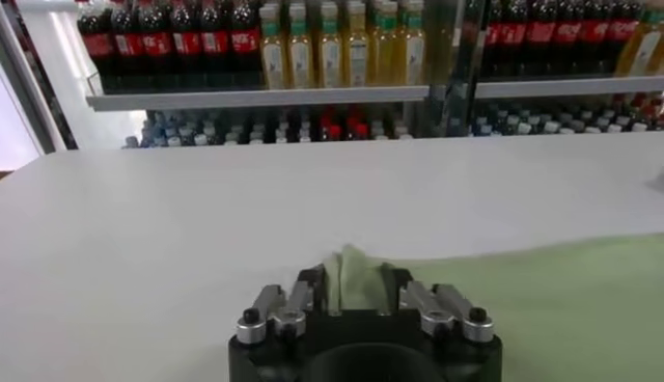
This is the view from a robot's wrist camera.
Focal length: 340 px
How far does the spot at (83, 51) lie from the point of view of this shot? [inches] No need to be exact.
55 in
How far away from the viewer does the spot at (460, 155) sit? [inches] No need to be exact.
15 in
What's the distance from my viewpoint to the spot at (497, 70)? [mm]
916 mm
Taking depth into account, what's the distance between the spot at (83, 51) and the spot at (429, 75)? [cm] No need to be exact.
139 cm
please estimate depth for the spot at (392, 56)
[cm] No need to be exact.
89 cm
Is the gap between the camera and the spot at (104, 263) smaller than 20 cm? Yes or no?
No
